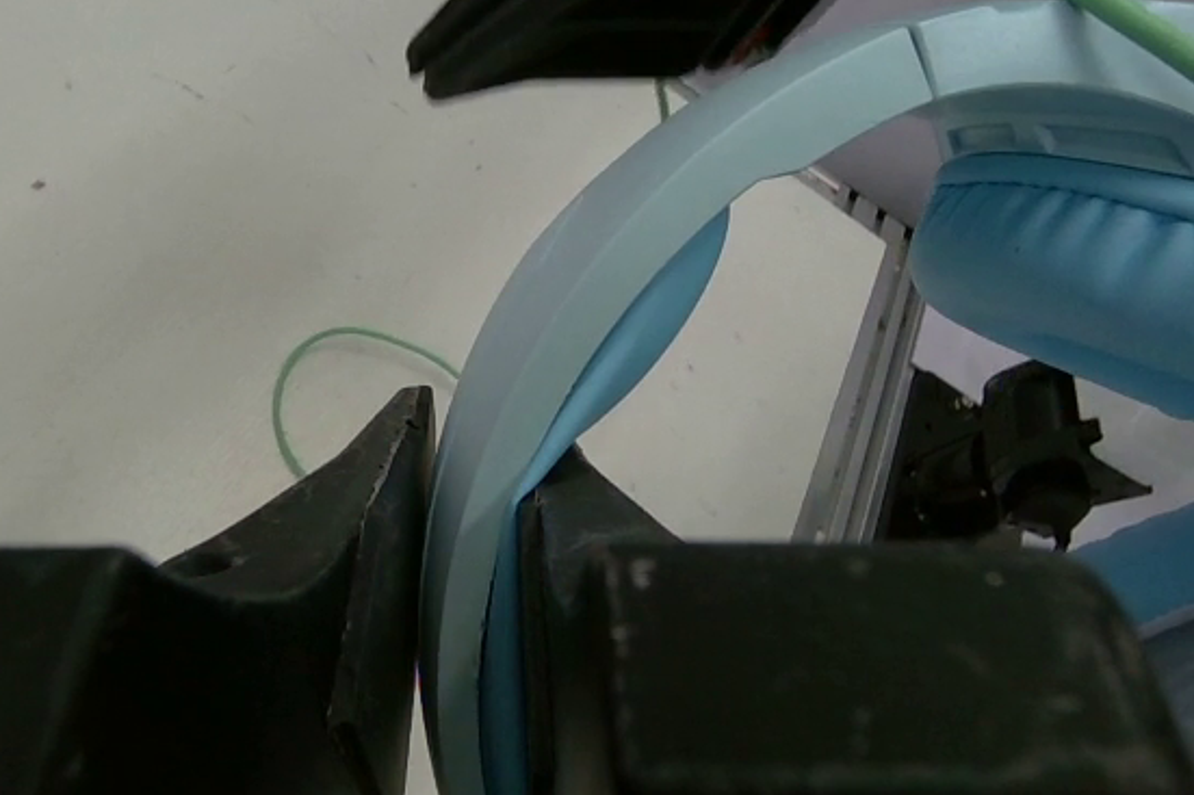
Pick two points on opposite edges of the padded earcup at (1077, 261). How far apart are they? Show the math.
Actual size ≈ 3.1 cm
Edge pixels: (1057, 366), (1098, 162)
Apparent size = sqrt((1098 - 1057)^2 + (366 - 162)^2) = 208 px
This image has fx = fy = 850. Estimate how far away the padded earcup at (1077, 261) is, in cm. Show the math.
Distance from the camera = focal length * actual size / apparent size = 850 * 3.1 / 208 = 12.7 cm
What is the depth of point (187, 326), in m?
0.456
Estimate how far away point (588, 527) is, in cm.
8.5
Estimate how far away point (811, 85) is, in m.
0.098
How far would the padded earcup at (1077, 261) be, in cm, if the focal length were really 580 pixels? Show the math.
Distance from the camera = focal length * actual size / apparent size = 580 * 3.1 / 208 = 8.6 cm
